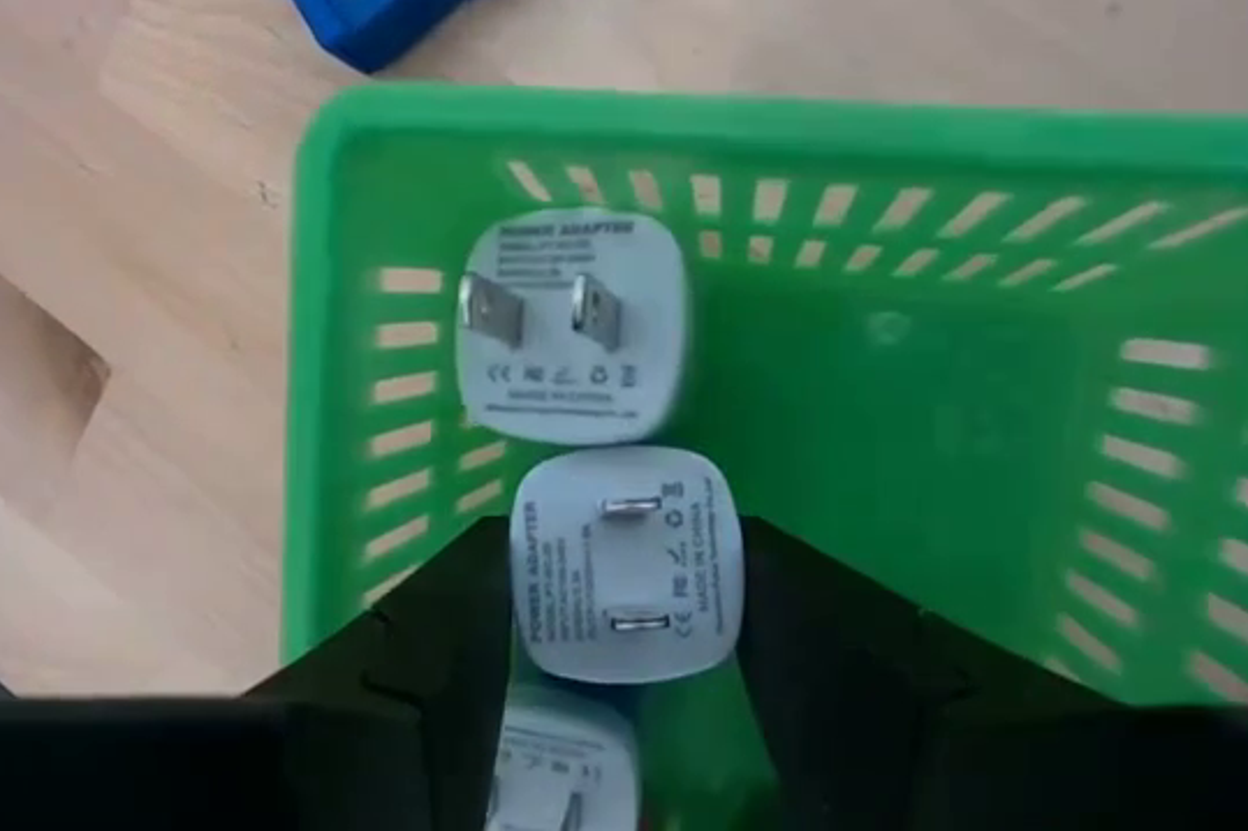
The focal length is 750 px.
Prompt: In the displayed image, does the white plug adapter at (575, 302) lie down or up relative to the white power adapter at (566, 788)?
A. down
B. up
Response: B

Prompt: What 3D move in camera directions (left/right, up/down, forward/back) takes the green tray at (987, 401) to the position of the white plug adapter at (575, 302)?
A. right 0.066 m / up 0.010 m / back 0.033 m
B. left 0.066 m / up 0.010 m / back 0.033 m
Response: B

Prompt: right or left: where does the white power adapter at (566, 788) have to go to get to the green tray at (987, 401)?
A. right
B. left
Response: A

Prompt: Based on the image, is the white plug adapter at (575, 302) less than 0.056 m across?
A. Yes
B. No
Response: A

